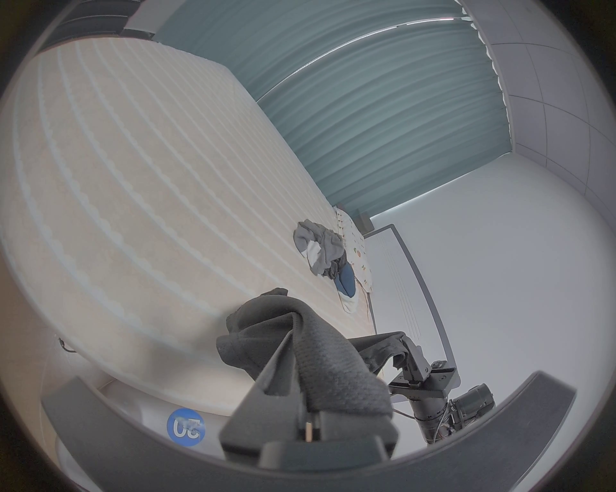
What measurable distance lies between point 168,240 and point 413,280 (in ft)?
4.432

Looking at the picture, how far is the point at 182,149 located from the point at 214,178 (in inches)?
4.34

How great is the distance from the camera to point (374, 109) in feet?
3.772

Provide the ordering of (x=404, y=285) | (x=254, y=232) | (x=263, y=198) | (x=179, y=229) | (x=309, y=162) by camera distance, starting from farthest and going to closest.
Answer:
(x=309, y=162) → (x=404, y=285) → (x=263, y=198) → (x=254, y=232) → (x=179, y=229)

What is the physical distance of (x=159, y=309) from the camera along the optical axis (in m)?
0.179

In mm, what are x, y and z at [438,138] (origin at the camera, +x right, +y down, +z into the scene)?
(1325, -1078, 1210)

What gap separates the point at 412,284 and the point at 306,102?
5.621ft

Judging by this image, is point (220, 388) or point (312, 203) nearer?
point (220, 388)

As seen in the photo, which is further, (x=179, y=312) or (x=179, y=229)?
(x=179, y=229)

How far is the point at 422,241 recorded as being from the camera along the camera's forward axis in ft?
4.113

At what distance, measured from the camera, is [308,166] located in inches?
61.71

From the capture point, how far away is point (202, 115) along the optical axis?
0.400 m

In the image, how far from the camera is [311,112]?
122.6 cm

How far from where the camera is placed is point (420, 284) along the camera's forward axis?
1.028 metres

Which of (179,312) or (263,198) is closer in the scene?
(179,312)

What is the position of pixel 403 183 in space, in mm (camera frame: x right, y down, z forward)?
(1064, -689, 1607)

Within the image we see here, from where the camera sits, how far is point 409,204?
5.453 feet

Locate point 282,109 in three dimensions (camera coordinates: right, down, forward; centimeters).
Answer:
(-22.1, -121.1, 121.3)

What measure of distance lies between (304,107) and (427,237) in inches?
61.71

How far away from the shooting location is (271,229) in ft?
1.688

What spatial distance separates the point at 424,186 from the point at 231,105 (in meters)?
1.958

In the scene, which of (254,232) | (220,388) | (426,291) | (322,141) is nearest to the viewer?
(220,388)

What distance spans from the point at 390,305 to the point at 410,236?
696mm
